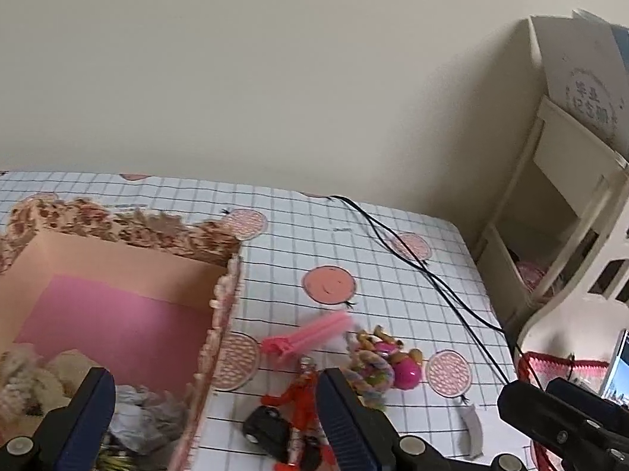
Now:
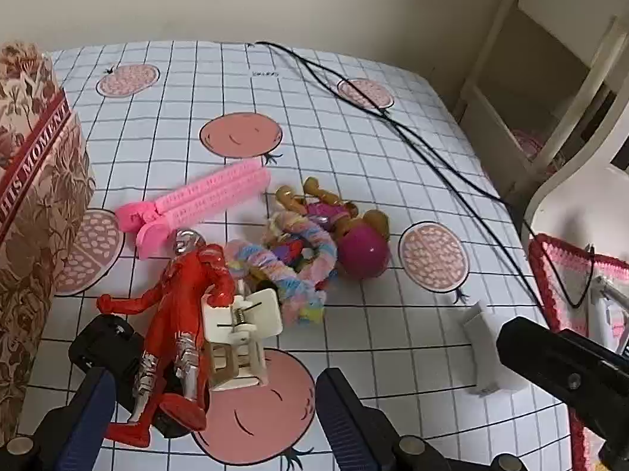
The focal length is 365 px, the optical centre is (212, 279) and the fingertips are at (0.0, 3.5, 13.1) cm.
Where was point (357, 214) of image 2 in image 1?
[403, 349]
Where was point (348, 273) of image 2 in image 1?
[397, 387]
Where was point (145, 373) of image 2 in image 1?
[294, 440]
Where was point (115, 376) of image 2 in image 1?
[272, 441]
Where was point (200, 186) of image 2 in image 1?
[312, 327]
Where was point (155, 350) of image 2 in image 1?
[299, 427]
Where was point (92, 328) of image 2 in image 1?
[255, 414]
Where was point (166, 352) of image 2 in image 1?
[307, 428]
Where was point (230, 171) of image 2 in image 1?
[328, 317]
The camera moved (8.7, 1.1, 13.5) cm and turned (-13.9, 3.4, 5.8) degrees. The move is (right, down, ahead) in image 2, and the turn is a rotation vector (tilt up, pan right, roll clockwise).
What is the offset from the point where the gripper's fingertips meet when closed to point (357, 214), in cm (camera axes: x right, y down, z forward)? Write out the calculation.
Same point in image 1: (403, 349)
Lens distortion: too large to triangulate
Estimated depth ≈ 23.3 cm
Right of the camera ≈ 9.9 cm
Down from the camera ≈ -4.5 cm
Offset = (right, down, depth) - fingertips = (9.9, -4.5, 23.3) - (0.0, 3.5, 13.1) = (9.9, -8.0, 10.2) cm
Would closing now pinch that exact spot? no
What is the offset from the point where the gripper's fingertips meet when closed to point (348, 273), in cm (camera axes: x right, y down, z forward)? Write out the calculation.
Same point in image 1: (397, 387)
Lens distortion: too large to triangulate
Estimated depth ≈ 20.8 cm
Right of the camera ≈ 8.1 cm
Down from the camera ≈ -0.4 cm
Offset = (right, down, depth) - fingertips = (8.1, -0.4, 20.8) - (0.0, 3.5, 13.1) = (8.1, -3.9, 7.7) cm
Would closing now pinch that exact spot? no
